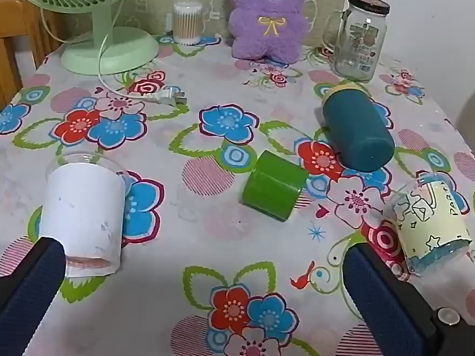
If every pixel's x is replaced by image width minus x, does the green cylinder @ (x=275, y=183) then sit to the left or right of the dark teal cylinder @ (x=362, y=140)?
right
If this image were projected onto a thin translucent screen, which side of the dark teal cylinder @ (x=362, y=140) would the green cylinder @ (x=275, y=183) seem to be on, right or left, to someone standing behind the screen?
right
